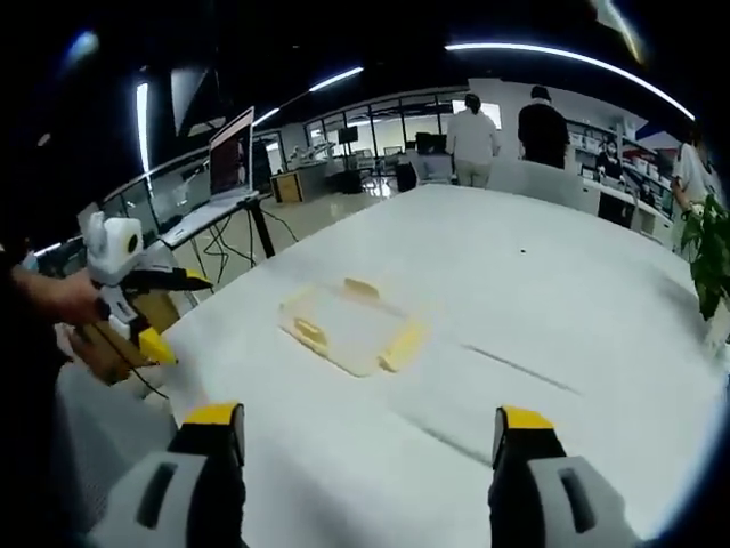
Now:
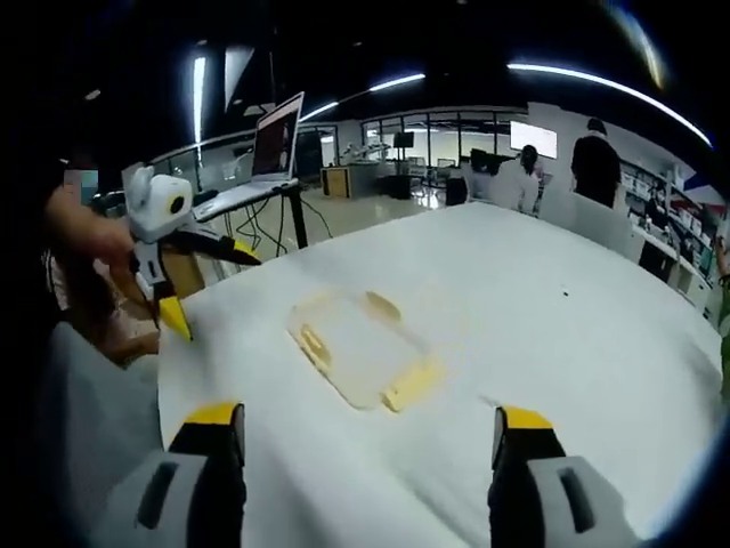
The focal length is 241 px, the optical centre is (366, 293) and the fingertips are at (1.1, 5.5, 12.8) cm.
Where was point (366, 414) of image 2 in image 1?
[367, 379]
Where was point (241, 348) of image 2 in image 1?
[237, 353]
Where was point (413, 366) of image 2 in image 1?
[400, 332]
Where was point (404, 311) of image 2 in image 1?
[381, 288]
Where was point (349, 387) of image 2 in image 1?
[348, 361]
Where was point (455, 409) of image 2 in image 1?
[445, 359]
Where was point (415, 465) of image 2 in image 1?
[420, 410]
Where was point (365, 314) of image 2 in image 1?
[346, 298]
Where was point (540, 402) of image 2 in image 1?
[519, 342]
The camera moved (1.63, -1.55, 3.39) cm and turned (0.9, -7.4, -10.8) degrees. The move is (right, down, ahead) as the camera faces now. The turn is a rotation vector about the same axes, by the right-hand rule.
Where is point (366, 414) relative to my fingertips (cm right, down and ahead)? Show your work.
Match in image 1: (367, 379)
Lens distortion: too large to triangulate
Estimated depth ≈ 19.5 cm
Right of the camera ≈ 0.0 cm
Down from the camera ≈ 10.8 cm
From the fingertips = (right, down, depth) − fingertips = (0.0, 10.8, 19.5) − (1.1, 5.5, 12.8) = (-1.1, 5.3, 6.7) cm
Would the fingertips close on that exact spot? no
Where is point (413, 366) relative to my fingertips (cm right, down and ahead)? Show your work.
Match in image 1: (400, 332)
Lens distortion: too large to triangulate
Estimated depth ≈ 23.9 cm
Right of the camera ≈ 4.9 cm
Down from the camera ≈ 7.6 cm
From the fingertips = (right, down, depth) − fingertips = (4.9, 7.6, 23.9) − (1.1, 5.5, 12.8) = (3.8, 2.1, 11.1) cm
Would the fingertips close on that exact spot? no
